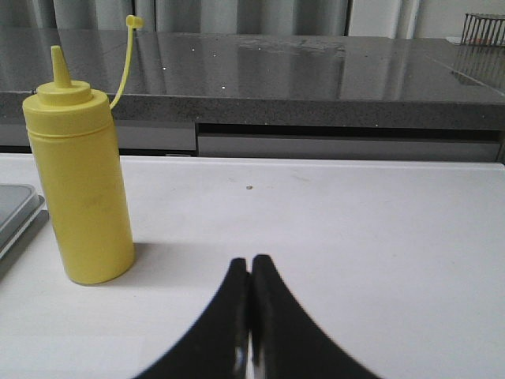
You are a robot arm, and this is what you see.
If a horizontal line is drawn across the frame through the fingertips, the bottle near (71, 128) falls above it.
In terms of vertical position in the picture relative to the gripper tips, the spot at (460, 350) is further down.
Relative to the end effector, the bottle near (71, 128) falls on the left.
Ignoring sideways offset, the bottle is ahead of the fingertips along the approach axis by 18.0 cm.
